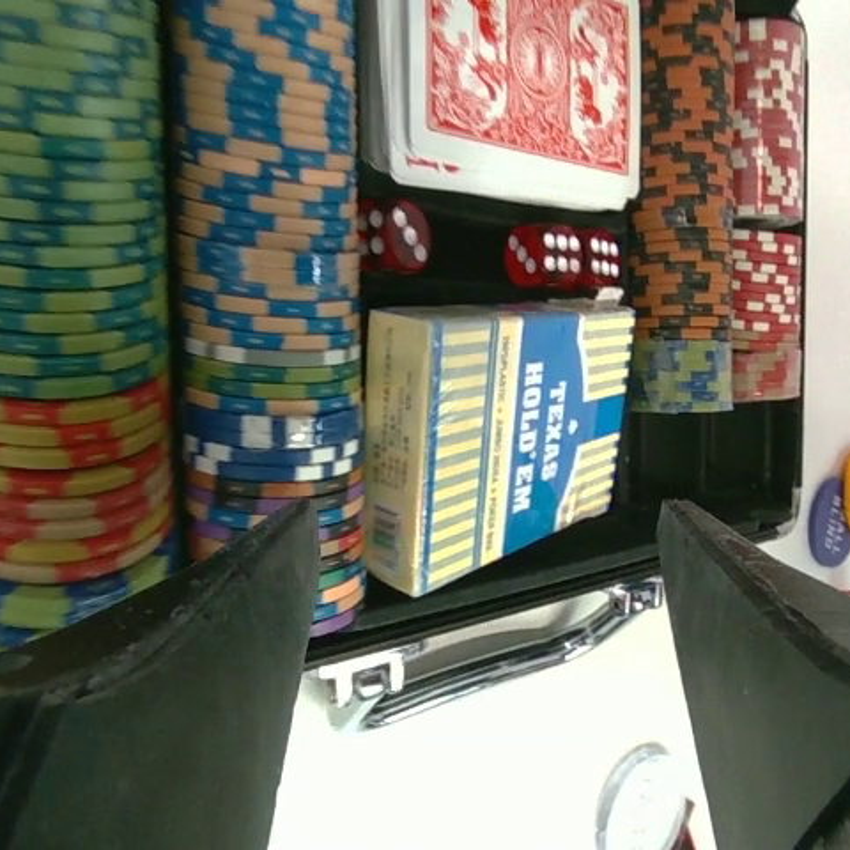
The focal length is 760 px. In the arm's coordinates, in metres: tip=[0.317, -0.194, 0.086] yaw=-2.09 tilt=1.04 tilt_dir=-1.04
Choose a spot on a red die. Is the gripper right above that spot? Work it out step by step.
Red die: pixel (542, 248)
Where the gripper would land: (407, 503)
Gap right in the image ≈ 0.061 m
Gap up in the image ≈ 0.068 m
Image right, in the arm's axes = (cos(yaw), sin(yaw)) = (cos(-2.09), sin(-2.09)) = (-0.496, -0.868)
Image up, in the arm's axes = (-sin(yaw), cos(yaw)) = (0.868, -0.496)
Move = gap right * image right + gap up * image up = 0.061 * (-0.496, -0.868) + 0.068 * (0.868, -0.496) = (0.029, -0.087) m
Goal = tip + move = (0.317, -0.194) + (0.029, -0.087) = (0.346, -0.281) m
Length of the move = sqrt(0.029^2 + (-0.087)^2) = 0.092 m
Lined up (within 0.02 m)? 0.092 >= 0.02, so no
